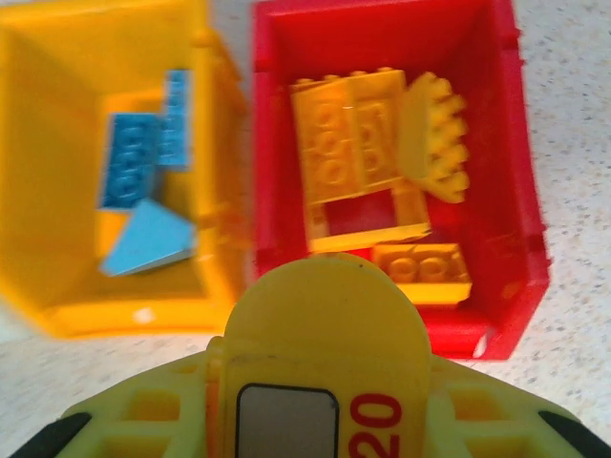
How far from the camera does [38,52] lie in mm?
208

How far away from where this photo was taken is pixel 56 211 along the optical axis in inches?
8.56

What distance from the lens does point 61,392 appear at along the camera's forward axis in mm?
245

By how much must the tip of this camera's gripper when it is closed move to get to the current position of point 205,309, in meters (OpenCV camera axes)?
(-0.055, 0.006, 0.104)

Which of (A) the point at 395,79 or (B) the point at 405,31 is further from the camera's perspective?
(A) the point at 395,79

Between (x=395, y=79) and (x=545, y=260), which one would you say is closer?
(x=545, y=260)

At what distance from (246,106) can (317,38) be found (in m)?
0.065

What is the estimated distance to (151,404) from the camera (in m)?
0.066

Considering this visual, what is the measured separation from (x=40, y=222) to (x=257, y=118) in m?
0.139

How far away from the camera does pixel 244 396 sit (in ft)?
0.219

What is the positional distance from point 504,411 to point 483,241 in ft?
0.460

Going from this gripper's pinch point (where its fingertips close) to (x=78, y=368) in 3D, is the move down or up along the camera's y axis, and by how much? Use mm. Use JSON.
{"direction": "down", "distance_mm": 56}

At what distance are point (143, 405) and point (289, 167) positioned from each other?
14.3 cm

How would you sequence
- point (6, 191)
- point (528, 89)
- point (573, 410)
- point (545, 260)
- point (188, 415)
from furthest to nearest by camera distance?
point (528, 89) → point (573, 410) → point (6, 191) → point (545, 260) → point (188, 415)

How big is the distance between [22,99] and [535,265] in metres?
0.265

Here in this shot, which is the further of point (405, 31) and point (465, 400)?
point (405, 31)

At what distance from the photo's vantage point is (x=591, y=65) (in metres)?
0.235

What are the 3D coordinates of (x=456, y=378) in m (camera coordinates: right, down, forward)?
(0.030, 0.029, 0.074)

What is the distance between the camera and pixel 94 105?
254 millimetres

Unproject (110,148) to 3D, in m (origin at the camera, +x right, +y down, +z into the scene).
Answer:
(-0.125, -0.054, 0.235)

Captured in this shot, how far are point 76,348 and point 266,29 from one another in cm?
23.2

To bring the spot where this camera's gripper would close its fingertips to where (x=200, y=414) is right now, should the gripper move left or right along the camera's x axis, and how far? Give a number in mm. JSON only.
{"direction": "left", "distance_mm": 19}

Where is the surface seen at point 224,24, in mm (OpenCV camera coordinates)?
(-59, -150, 266)

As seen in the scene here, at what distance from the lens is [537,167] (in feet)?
0.756

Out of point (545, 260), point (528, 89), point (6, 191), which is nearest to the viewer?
point (545, 260)

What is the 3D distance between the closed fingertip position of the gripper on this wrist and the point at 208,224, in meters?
0.095

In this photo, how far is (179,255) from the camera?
22.1 cm
